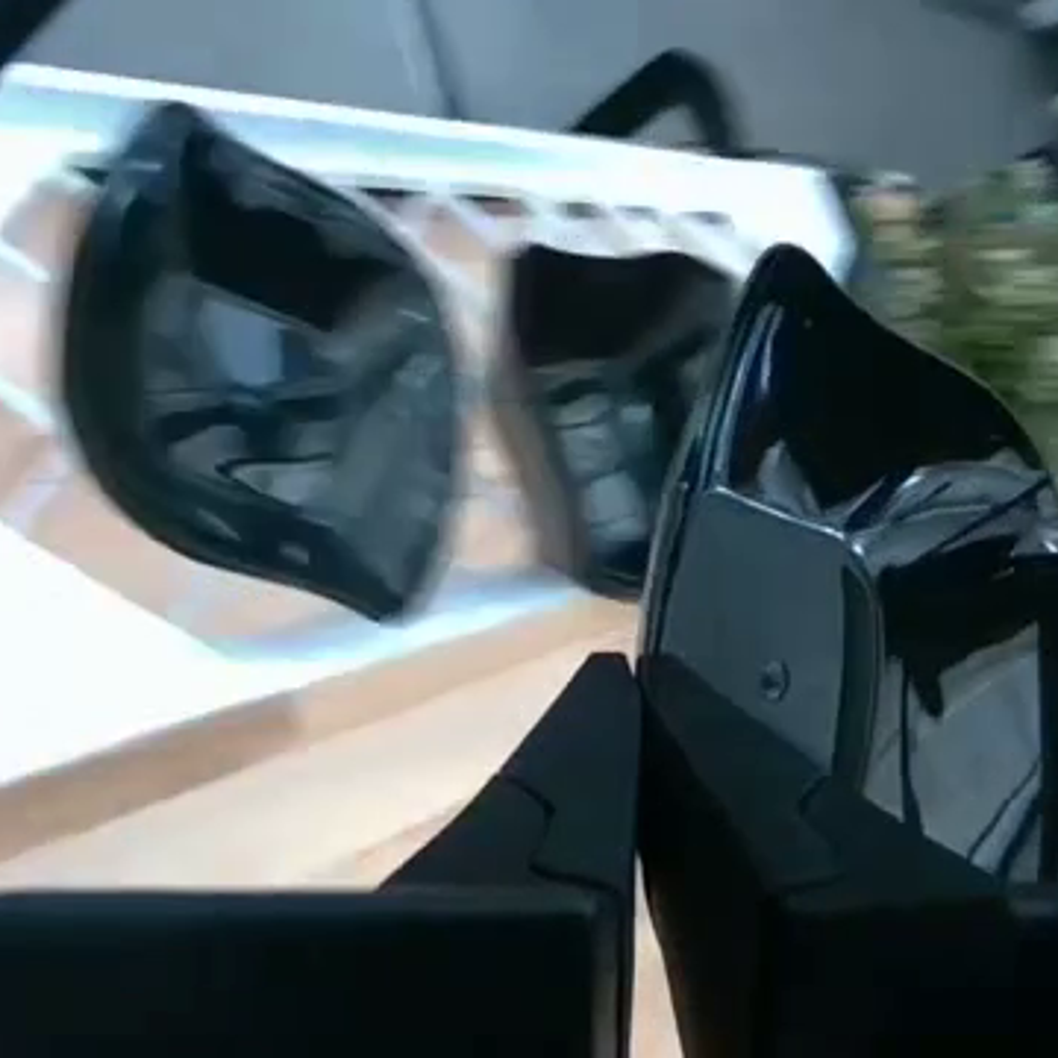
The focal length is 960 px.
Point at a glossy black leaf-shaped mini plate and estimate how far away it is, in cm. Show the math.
Position in the image: (260, 365)
Edges: (65, 292), (453, 419)
Size in pixels = √((453 - 65)² + (419 - 292)²) = 408 px
Physical size ≈ 8.1 cm
Depth = focal length × physical size / size in pixels = 960 × 8.1 / 408 = 19.1 cm
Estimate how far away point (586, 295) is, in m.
0.247
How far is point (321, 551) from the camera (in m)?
0.193
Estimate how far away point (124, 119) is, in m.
0.211
